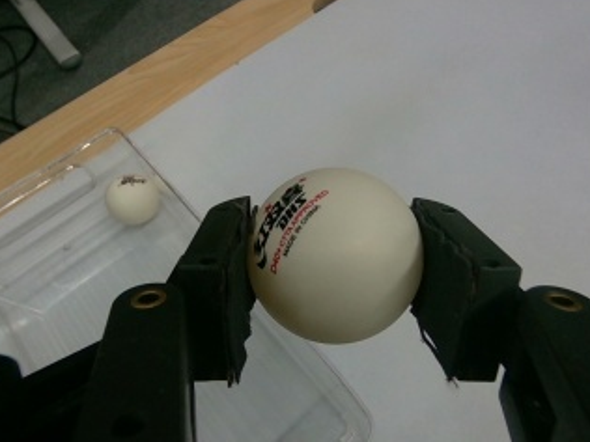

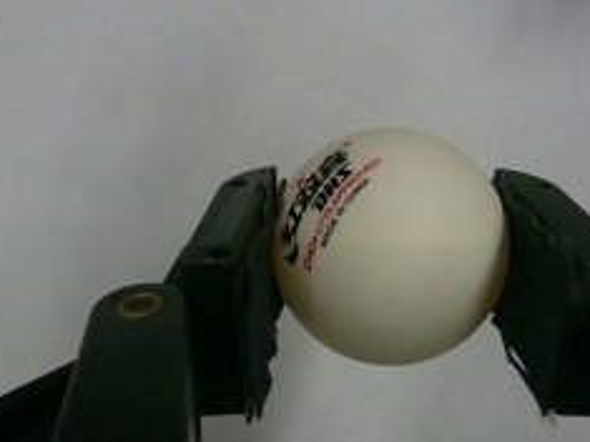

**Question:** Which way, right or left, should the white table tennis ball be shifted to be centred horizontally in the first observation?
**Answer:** right

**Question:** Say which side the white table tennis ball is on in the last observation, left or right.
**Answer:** right

